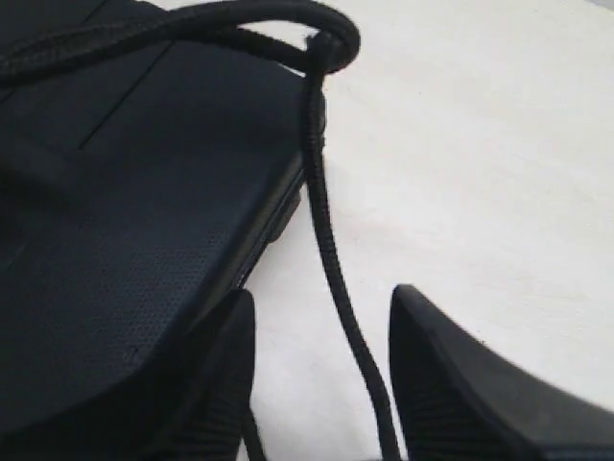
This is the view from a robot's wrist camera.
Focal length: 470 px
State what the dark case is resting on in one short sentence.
The dark case is resting on a pale, flat surface.
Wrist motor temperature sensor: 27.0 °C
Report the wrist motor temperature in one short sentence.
The wrist motor temperature is 27.0 °C.
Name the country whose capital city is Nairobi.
Kenya
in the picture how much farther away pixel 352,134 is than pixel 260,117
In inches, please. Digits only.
3.1
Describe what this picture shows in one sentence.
A black cord with a loop hangs in front of a dark, fabric-like case on a pale surface, with two dark gripper fingers at the bottom.
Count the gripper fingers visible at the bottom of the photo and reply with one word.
Two
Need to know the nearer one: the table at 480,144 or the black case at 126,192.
black case
